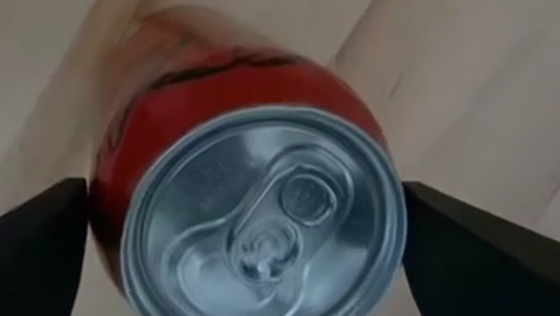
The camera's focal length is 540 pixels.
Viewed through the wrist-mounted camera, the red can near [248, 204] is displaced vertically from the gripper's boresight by 0.01 m up.
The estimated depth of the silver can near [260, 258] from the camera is 0.10 m.
